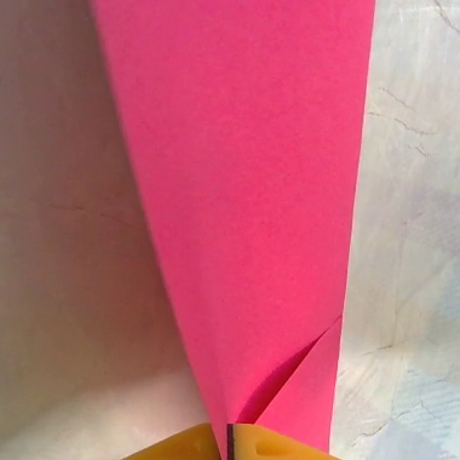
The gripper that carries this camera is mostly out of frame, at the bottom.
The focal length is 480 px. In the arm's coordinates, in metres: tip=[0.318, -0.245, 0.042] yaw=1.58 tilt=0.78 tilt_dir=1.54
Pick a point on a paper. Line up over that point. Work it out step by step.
Paper: at (237, 75)
Going straight down, the gripper lands at: (153, 391)
Offset right in the image ≈ 0.027 m
Offset up in the image ≈ 0.065 m
Image right, in the arm's axes = (cos(yaw), sin(yaw)) = (cos(1.58), sin(1.58)) = (-0.009, 1.000)
Image up, in the arm's axes = (-sin(yaw), cos(yaw)) = (-1.000, -0.009)
Move = offset right × image right + offset up × image up = 0.027 × (-0.009, 1.000) + 0.065 × (-1.000, -0.009) = (-0.065, 0.026) m
New position = tip + move = (0.318, -0.245) + (-0.065, 0.026) = (0.253, -0.219) m
Distance to move = √((-0.065)² + 0.026²) = 0.070 m
Lined up to begin with (within 0.02 m)? 0.070 ≥ 0.02, so no
